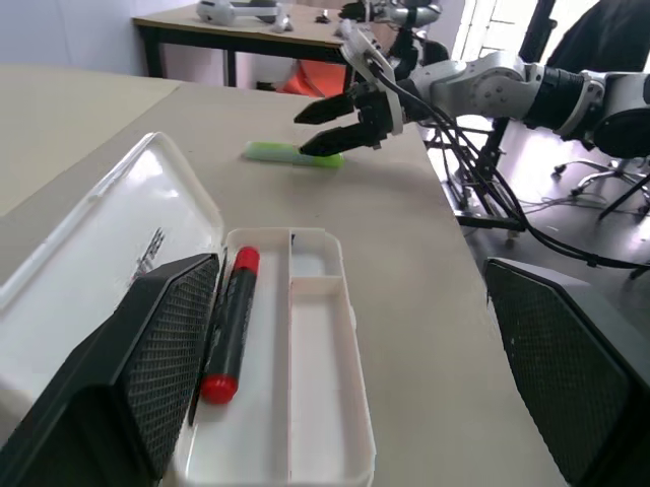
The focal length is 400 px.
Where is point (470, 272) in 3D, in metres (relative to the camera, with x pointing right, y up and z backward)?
(0.115, -0.021, -0.315)

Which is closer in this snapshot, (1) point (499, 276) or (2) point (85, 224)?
(1) point (499, 276)

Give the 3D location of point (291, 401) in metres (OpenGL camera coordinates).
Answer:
(-0.017, -0.081, -0.207)

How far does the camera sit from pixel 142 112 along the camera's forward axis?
21.71 inches

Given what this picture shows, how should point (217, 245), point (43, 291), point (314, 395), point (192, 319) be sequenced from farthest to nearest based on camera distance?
point (217, 245), point (314, 395), point (43, 291), point (192, 319)

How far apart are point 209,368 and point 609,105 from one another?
1.414ft

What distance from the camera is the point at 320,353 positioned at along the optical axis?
23.4 centimetres

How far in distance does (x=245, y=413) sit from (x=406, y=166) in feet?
1.16

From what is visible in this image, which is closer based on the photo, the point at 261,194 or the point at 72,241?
the point at 72,241

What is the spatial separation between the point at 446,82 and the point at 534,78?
0.09 m

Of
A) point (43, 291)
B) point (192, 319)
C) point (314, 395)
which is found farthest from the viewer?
point (314, 395)

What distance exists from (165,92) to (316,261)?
50.3 centimetres

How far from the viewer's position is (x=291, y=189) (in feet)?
1.32

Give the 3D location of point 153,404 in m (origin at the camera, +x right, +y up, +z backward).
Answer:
(-0.028, -0.026, -0.065)

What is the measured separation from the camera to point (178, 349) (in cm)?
7.4

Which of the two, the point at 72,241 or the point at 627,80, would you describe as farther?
the point at 627,80

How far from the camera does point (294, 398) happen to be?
20.9 centimetres

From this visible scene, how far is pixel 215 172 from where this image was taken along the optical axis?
416 millimetres

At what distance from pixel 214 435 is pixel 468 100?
39.1 centimetres

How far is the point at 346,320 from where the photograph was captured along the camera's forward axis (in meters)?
0.25

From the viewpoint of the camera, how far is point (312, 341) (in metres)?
0.24

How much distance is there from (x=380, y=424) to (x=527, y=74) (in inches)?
14.77

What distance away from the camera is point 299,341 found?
0.24 metres
